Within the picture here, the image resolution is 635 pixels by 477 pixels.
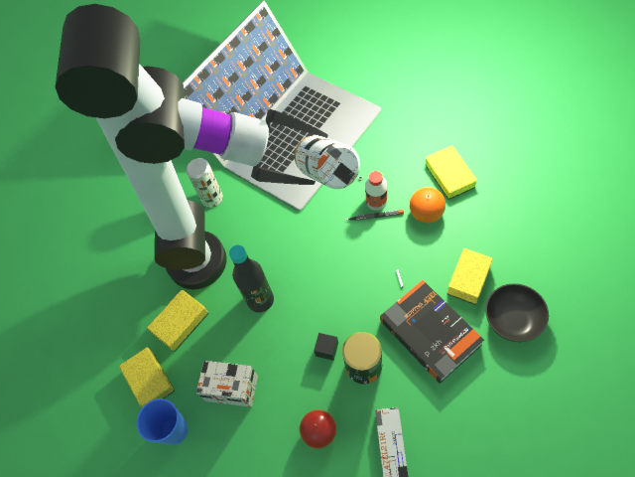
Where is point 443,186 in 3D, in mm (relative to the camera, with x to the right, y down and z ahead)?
(286, -119, 1399)

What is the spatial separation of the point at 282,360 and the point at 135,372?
0.978ft

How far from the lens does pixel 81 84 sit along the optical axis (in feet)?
2.64

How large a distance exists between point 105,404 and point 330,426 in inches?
18.64

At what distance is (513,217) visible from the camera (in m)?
1.37

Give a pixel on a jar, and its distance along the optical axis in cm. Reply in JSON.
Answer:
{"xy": [327, 161], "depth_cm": 102.8}

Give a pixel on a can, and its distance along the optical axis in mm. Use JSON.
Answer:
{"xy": [204, 182], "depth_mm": 1367}

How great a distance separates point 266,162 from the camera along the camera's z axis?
1.49 meters

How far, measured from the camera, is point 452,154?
142.3cm

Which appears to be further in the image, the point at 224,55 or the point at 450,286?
the point at 224,55

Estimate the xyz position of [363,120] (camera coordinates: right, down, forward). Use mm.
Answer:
(114, -290, 1520)

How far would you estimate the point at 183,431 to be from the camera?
3.887 feet

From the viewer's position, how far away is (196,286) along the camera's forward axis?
53.16 inches

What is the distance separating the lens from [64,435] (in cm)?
124.6

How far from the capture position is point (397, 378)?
4.034ft

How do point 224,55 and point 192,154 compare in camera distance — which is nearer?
point 224,55

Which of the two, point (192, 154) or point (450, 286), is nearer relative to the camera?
point (450, 286)

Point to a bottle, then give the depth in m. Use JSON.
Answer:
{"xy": [376, 191], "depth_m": 1.346}

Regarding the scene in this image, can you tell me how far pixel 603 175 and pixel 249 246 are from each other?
2.696 feet

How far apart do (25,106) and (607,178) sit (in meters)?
1.49
